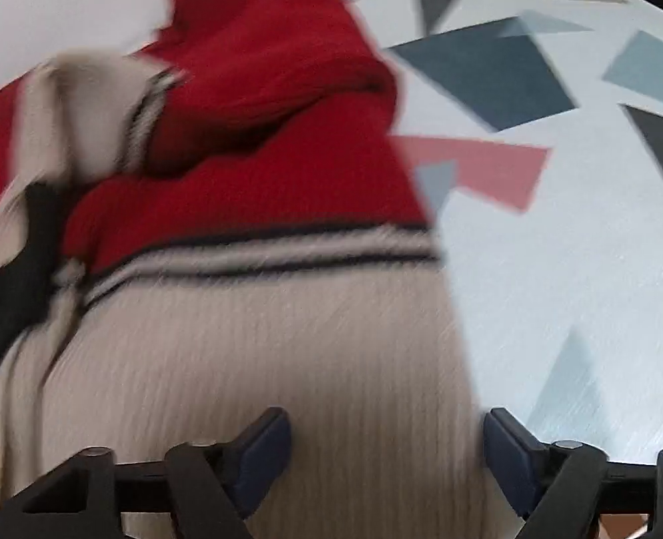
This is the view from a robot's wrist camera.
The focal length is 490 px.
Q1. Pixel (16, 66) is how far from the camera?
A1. 0.500 m.

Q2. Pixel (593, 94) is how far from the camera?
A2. 0.269 m.

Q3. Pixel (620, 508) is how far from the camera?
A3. 0.073 m.

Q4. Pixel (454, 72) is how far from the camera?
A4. 0.311 m.

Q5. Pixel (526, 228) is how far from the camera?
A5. 0.213 m.

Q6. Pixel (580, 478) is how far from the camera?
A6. 0.073 m.

